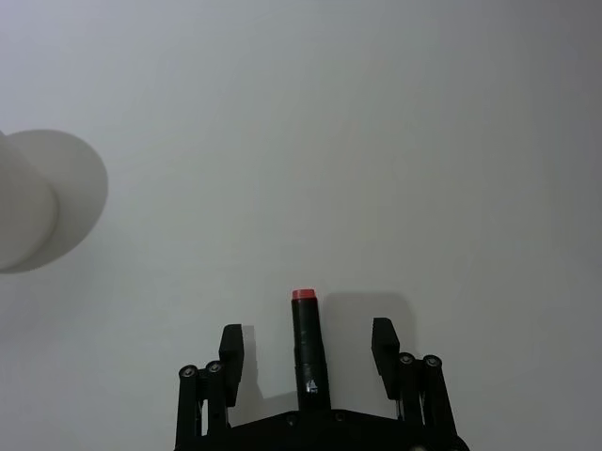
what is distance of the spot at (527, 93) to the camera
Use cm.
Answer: 29.0 cm or so.
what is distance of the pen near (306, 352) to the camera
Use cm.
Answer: 19.7 cm or so.
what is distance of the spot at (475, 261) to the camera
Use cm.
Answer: 24.9 cm or so.
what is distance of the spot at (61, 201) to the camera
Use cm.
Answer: 23.7 cm or so.
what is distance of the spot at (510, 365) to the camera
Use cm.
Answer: 23.3 cm or so.
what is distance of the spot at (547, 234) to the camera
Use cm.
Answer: 26.0 cm or so.
